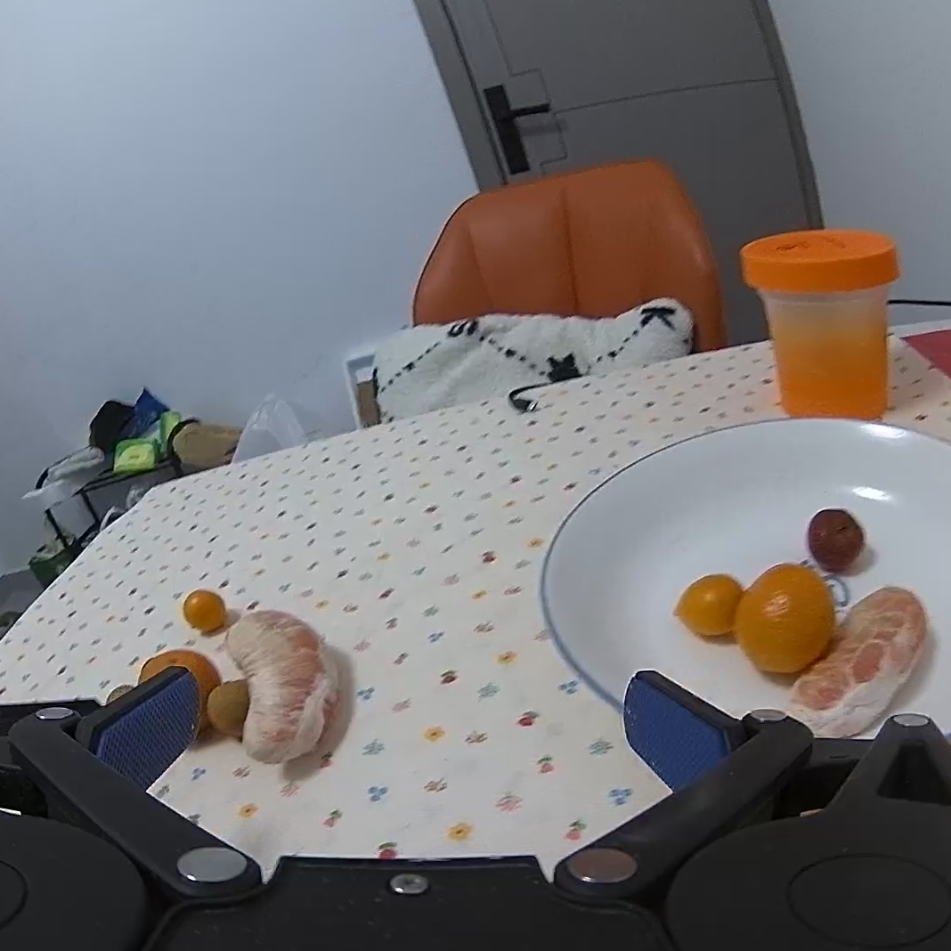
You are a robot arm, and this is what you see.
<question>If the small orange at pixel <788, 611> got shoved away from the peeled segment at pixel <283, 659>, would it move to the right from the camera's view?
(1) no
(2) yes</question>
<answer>2</answer>
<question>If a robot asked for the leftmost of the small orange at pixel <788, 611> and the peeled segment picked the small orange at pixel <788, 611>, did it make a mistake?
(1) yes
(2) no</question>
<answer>1</answer>
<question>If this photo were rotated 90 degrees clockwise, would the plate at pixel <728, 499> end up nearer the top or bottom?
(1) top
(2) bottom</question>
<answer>2</answer>
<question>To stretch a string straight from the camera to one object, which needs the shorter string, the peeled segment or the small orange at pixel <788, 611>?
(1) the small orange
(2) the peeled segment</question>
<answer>1</answer>
